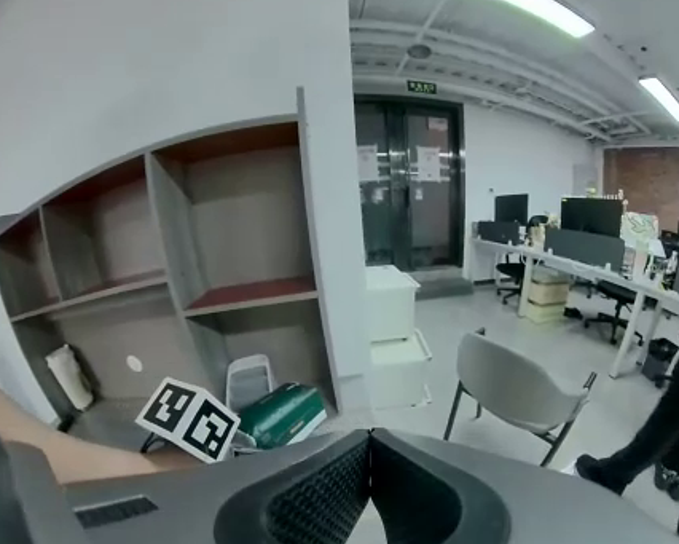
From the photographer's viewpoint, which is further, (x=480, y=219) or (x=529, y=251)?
(x=480, y=219)

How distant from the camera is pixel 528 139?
2749 mm

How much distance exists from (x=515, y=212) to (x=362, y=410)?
2769mm

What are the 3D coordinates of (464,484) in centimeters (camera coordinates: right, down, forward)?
(3.7, 6.5, 5.0)

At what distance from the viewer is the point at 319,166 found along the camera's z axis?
48.5cm

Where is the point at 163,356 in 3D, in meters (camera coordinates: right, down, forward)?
(-0.461, 0.199, 0.540)

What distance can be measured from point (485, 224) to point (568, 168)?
214.8 centimetres

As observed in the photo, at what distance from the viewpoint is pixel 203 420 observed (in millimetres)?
217

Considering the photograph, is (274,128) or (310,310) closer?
(274,128)

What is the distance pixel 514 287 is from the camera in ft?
8.87

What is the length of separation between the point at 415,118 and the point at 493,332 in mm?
2749

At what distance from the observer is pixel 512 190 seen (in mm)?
2921

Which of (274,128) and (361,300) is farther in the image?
(361,300)

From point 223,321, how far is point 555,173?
462.3cm

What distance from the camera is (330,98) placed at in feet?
1.49

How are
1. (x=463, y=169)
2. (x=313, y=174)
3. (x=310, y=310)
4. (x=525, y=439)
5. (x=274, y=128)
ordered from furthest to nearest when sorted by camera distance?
(x=463, y=169)
(x=525, y=439)
(x=310, y=310)
(x=313, y=174)
(x=274, y=128)

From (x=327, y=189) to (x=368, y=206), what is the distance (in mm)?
2665

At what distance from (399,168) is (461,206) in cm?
98.0

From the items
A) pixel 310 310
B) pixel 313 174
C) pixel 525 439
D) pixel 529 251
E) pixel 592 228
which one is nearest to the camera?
pixel 313 174

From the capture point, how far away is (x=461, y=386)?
873 millimetres

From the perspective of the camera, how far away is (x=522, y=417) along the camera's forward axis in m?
0.51

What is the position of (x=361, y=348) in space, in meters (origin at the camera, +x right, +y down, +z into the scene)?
(0.052, 0.193, 0.586)

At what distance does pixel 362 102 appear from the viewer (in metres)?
2.75
